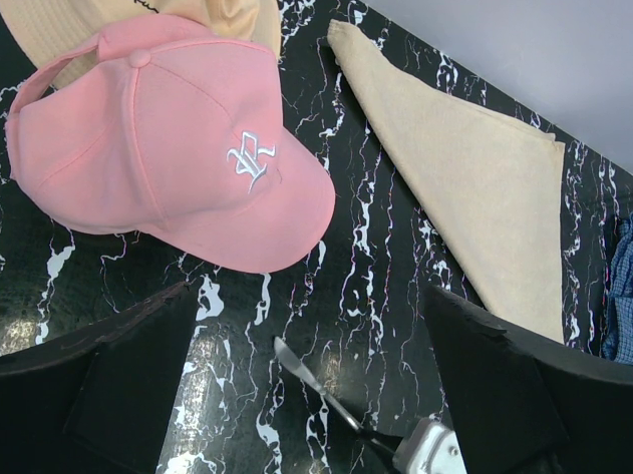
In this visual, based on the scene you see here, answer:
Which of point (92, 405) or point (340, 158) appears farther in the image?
point (340, 158)

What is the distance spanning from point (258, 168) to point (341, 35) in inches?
9.40

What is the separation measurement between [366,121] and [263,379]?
32.2 centimetres

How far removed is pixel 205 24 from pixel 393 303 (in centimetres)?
34.5

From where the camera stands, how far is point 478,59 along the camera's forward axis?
58.0cm

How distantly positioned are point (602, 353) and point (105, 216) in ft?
2.589

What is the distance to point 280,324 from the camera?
15.45 inches

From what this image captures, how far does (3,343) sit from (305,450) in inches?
10.91

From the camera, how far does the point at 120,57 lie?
0.281 m

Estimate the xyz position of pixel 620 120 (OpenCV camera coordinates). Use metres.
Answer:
(0.526, -0.201, 0.670)

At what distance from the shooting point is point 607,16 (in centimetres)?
48.1

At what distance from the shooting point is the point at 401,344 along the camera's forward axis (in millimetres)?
463

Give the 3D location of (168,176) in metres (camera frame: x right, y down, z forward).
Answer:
(-0.100, -0.041, 0.264)

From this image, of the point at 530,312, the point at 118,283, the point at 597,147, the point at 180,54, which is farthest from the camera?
the point at 597,147

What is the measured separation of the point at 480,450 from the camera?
101 mm

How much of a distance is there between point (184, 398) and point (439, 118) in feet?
1.542

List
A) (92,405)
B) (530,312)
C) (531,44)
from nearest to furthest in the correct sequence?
(92,405), (531,44), (530,312)

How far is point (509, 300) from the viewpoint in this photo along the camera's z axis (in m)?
0.563

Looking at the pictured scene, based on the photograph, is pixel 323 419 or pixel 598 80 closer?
pixel 323 419

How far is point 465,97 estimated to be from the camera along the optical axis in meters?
0.587

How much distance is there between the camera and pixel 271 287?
393mm

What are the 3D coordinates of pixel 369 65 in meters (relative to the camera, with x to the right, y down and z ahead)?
(0.064, -0.206, 0.470)
